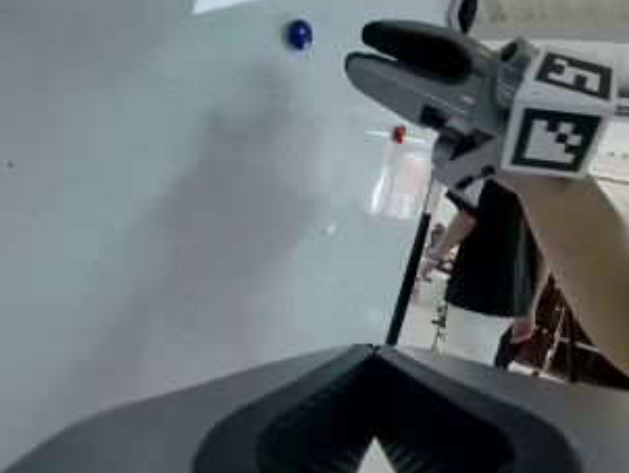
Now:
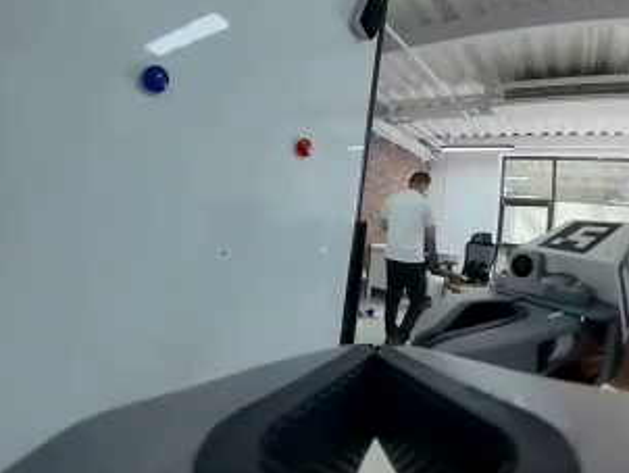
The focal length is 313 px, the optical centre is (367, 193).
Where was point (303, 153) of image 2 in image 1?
[398, 139]
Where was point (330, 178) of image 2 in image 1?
[412, 165]
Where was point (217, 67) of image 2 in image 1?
[348, 39]
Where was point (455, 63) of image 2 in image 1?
hidden
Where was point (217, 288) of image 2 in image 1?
[312, 262]
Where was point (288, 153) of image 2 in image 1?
[385, 137]
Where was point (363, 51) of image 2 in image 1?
hidden
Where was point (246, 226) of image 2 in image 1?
[346, 202]
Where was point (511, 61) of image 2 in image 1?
hidden
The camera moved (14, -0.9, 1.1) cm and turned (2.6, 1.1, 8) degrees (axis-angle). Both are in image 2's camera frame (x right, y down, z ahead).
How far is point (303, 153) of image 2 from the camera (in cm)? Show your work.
Same point in image 1: (398, 139)
Lens distortion: small
Corrected for the turn = (398, 139) rotated by (-2.6, -1.1, -8) degrees = (385, 150)
Disparity in x = 385 - 303 = 82 px
Pixels from centre = 385 - 367 = 18 px
Depth = (focal length * move right - pixels from centre * move ahead) / disparity = (313 * 14 - 18 * 1.1) / 82 = (4382 - 19.8) / 82 = 4362.2 / 82 = 53.2 cm
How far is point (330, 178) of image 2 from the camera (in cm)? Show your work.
Same point in image 1: (412, 165)
Lens distortion: small
Corrected for the turn = (412, 165) rotated by (-2.6, -1.1, -8) degrees = (402, 174)
Disparity in x = 402 - 330 = 72 px
Pixels from centre = 402 - 367 = 35 px
Depth = (focal length * move right - pixels from centre * move ahead) / disparity = (313 * 14 - 35 * 1.1) / 72 = (4382 - 38.5) / 72 = 4343.5 / 72 = 60.3 cm
